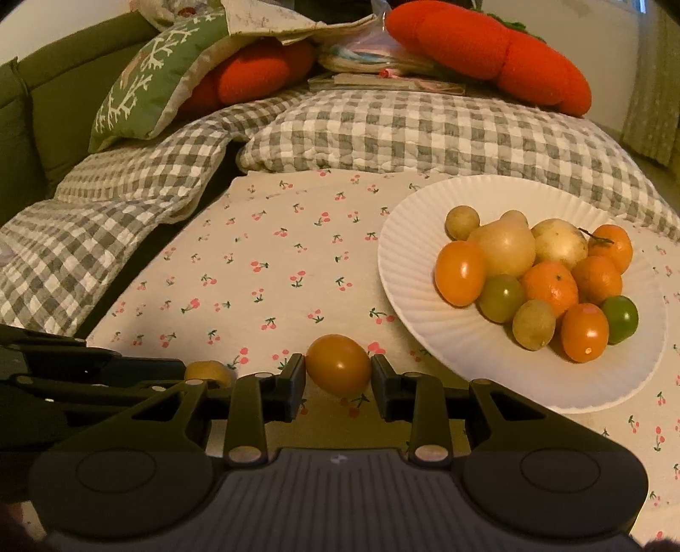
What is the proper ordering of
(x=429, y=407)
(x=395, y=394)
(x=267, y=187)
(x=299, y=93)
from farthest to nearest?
(x=299, y=93)
(x=267, y=187)
(x=395, y=394)
(x=429, y=407)

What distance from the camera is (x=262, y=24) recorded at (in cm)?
37.4

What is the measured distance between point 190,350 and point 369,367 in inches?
5.40

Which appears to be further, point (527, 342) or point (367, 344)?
point (367, 344)

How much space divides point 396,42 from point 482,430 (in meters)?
0.602

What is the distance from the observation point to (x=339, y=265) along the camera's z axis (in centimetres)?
24.7

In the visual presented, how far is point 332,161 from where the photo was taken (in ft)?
1.140

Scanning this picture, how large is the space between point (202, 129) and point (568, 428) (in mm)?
438

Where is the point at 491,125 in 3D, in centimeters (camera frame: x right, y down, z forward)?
(17.3, -18.2, 29.0)

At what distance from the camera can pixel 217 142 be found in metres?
0.332

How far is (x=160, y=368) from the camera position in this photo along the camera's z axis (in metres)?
0.152

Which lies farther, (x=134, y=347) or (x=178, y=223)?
(x=178, y=223)

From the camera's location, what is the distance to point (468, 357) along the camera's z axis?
0.139 metres

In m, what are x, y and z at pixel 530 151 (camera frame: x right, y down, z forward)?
(0.209, -0.149, 0.274)

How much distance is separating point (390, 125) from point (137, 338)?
12.94 inches

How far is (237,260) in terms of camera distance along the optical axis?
268 mm

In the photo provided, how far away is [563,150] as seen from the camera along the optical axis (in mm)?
262

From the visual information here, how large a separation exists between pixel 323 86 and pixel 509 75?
27.8 cm

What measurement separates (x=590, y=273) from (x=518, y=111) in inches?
11.04

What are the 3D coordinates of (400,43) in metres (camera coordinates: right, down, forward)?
(0.101, -0.394, 0.389)

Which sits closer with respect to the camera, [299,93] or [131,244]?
[131,244]

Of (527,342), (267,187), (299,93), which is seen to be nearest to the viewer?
(527,342)

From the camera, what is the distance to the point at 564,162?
0.858 ft
